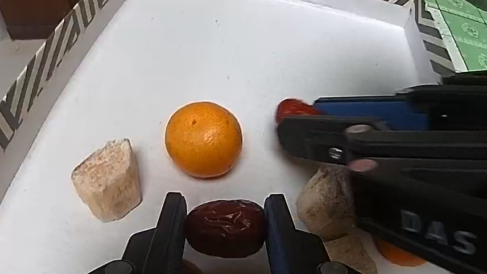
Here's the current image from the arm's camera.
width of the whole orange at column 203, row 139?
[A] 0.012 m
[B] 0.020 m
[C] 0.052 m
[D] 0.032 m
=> [D]
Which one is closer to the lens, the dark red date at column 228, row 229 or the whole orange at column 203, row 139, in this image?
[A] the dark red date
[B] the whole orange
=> [A]
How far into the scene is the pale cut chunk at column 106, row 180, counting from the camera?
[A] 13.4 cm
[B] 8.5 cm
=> [A]
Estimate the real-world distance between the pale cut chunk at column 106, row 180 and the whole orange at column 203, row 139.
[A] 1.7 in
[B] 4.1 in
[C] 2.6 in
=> [A]
